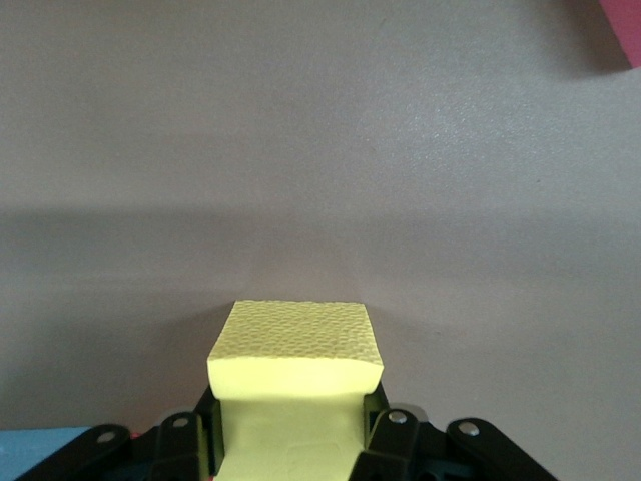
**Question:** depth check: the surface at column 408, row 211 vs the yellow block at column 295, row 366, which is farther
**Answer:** surface at column 408, row 211

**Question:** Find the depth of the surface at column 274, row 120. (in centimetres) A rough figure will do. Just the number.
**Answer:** 17

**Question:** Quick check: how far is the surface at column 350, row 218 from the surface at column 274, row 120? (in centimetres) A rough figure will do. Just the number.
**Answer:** 6

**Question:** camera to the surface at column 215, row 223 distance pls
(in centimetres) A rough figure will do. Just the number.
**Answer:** 18

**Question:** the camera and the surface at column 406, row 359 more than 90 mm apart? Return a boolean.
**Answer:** true

